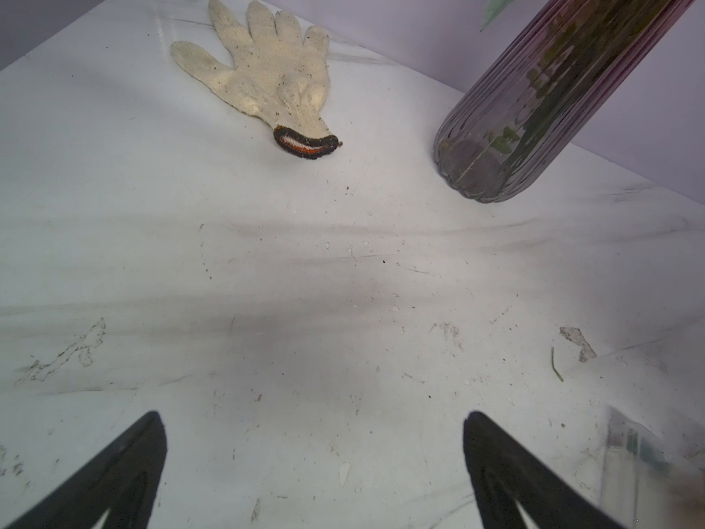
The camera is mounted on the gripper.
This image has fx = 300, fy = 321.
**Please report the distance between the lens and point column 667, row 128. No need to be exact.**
~42 centimeters

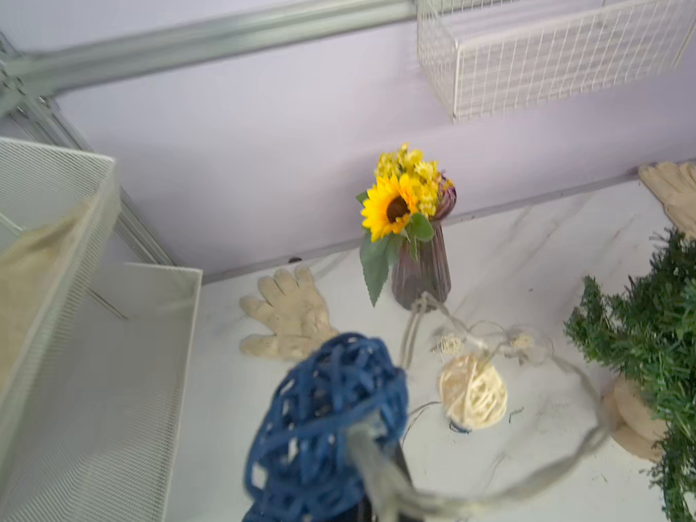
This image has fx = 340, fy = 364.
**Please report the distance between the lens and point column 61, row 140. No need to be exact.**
~46 centimeters

